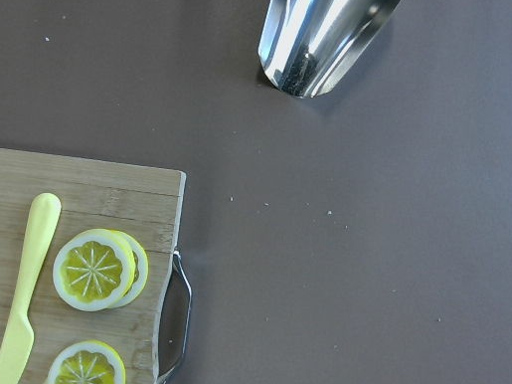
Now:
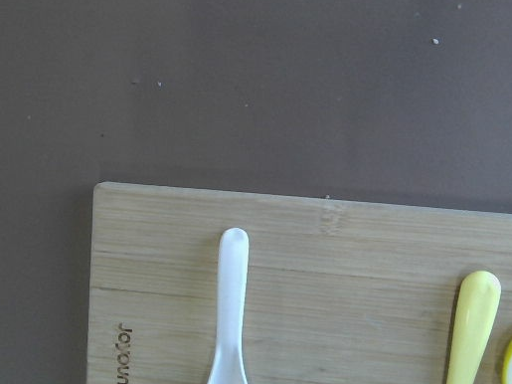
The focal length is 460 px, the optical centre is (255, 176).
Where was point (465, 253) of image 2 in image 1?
[42, 182]
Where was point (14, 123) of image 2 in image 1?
out of view
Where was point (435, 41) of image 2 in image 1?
[47, 39]
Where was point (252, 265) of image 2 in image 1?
out of view
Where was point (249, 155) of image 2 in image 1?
out of view
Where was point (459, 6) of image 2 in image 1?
[63, 17]
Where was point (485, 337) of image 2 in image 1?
[45, 242]
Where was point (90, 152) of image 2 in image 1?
out of view
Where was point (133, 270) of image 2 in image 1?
out of view
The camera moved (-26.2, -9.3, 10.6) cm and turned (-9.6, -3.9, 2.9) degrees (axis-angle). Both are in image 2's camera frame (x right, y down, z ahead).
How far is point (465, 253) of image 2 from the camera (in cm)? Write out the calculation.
Same point in image 1: (42, 182)
Lens distortion: small
With the camera's turn undone = (42, 182) rotated by (9.6, 3.9, -2.9) degrees = (76, 115)
Parallax in x = 76 - 465 = -389 px
Pixels from centre = 76 - 255 = -179 px
Depth = (focal length × move right - pixels from centre × move ahead) / parallax = (460 × (-26.2) - (-179) × 10.6) / (-389) = (-12052 - (-1897.4)) / (-389) = -10154.6 / (-389) = 26.1 cm
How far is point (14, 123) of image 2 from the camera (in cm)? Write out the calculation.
Same point in image 1: out of view, so can't triangulate
Depth by eye ≈ 29.2 cm
